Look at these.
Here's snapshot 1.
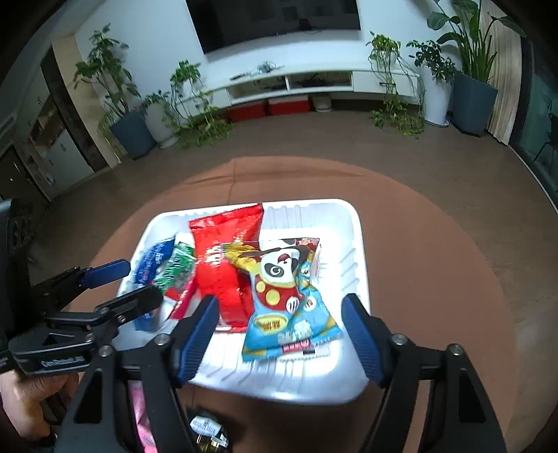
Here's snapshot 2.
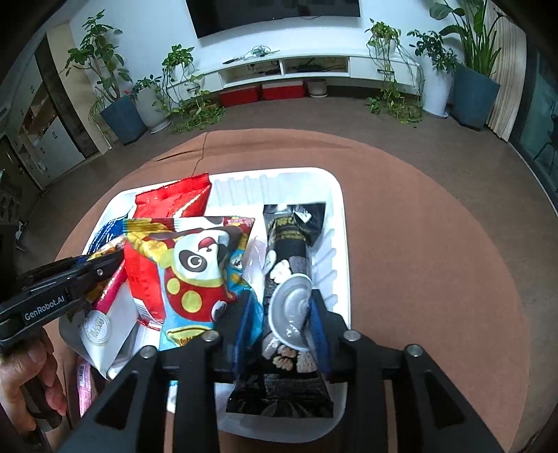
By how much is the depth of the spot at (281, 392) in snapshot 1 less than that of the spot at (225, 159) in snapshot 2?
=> 13.2 cm
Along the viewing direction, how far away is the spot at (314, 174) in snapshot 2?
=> 17.5 cm
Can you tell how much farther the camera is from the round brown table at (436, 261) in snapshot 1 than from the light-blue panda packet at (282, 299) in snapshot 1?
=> 4.1 cm
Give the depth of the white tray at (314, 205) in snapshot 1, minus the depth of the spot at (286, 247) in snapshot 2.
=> 10.6 cm
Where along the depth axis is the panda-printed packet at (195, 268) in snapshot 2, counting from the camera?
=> 10.0 cm
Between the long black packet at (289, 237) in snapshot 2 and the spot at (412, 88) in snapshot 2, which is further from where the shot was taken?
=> The spot at (412, 88) in snapshot 2
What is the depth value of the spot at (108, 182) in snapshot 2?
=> 139.1 cm
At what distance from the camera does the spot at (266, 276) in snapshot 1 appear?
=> 15.5 cm
